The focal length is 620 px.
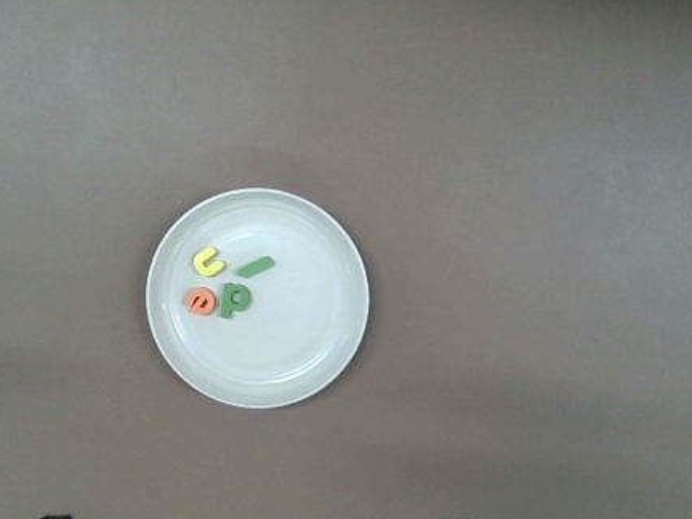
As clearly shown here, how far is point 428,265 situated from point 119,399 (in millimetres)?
320

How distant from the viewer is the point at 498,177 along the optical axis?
1.898ft

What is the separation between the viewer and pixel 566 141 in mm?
580

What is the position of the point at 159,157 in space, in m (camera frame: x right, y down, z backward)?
(-0.170, -0.092, -0.562)

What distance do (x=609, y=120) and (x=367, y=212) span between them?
0.23 metres

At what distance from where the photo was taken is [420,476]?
1.940 ft

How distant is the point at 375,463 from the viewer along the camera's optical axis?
589 millimetres

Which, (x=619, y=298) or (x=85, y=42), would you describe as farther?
(x=619, y=298)

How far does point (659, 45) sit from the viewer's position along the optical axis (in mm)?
578

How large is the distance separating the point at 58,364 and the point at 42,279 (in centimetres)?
8.2

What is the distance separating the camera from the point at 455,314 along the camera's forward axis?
0.58 meters

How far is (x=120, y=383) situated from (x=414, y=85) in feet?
1.27

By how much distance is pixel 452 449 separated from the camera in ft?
1.94

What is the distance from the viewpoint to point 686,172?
58.7 cm

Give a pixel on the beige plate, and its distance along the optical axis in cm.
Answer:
(300,338), 57.4 cm

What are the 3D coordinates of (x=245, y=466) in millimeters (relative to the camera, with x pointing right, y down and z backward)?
(-97, 202, -583)
